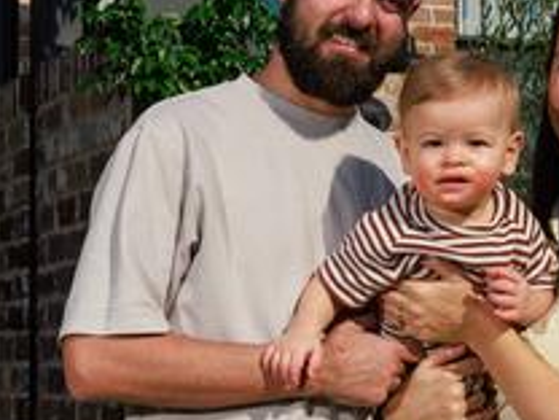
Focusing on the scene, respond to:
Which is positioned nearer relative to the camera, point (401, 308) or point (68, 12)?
point (401, 308)

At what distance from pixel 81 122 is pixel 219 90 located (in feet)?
8.11

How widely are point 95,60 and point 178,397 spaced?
102 inches

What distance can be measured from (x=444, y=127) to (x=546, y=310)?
0.96ft

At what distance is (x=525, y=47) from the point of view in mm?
7835

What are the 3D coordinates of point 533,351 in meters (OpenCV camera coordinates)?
(0.34, 0.19, 2.44)

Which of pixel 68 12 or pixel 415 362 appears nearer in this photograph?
pixel 415 362

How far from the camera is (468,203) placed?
8.49 ft

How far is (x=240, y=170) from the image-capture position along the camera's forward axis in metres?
2.80

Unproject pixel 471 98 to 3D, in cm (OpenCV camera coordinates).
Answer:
(26, -15, 255)

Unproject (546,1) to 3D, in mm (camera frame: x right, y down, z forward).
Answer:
(1121, -877, 7760)

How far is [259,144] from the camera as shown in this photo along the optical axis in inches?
112

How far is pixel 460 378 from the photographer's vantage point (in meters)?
2.58

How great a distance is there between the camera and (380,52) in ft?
9.29

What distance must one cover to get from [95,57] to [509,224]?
2713mm

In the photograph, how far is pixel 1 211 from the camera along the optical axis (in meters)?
6.51

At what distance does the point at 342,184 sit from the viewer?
9.43 ft

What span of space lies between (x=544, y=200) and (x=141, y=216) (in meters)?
0.60

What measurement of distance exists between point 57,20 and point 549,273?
347cm

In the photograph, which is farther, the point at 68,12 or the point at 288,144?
the point at 68,12

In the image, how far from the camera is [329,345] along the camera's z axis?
104 inches
